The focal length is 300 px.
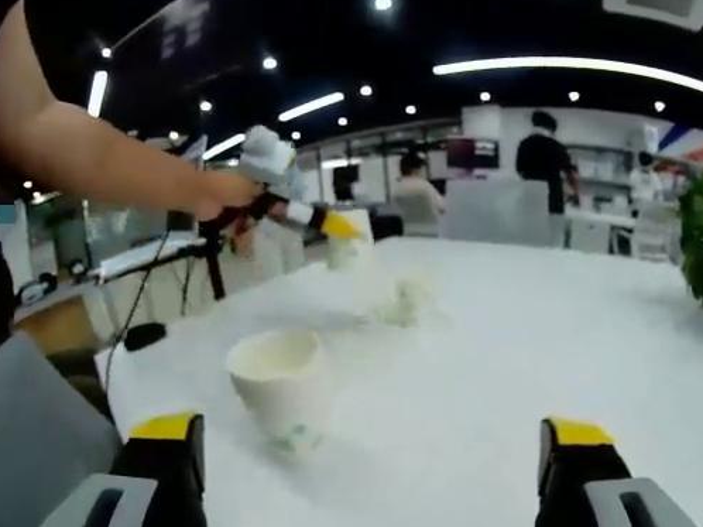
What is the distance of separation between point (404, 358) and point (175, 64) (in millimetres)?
907

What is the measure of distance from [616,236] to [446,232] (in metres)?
2.04

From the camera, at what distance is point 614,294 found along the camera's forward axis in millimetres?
466

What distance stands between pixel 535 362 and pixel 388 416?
20.2cm

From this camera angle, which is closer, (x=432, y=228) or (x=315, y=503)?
(x=315, y=503)

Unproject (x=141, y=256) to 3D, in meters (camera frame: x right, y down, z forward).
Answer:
(-0.505, -0.028, 0.594)

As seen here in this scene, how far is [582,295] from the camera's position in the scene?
0.49 metres

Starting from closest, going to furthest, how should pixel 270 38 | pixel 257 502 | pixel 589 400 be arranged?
pixel 257 502 < pixel 589 400 < pixel 270 38

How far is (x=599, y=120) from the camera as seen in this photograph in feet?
10.30

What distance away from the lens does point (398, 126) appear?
533.2 centimetres

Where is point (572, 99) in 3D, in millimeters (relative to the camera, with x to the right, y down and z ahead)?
(3411, -2717, 3249)

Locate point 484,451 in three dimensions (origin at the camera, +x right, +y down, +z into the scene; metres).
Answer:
(0.112, 0.158, 0.199)

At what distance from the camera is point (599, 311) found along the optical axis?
408mm

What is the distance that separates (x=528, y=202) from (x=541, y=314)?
28.56 inches

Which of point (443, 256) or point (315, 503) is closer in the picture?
point (315, 503)

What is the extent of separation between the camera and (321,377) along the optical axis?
0.20 metres

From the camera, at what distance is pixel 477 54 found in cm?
290.8

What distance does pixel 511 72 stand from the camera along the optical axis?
3.45 meters

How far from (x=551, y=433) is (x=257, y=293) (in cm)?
69.8

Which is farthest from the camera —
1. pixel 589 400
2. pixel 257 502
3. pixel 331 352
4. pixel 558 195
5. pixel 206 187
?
pixel 558 195

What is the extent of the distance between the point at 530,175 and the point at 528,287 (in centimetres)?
188.5

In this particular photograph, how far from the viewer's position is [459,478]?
177 millimetres

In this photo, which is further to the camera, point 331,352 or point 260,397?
point 331,352
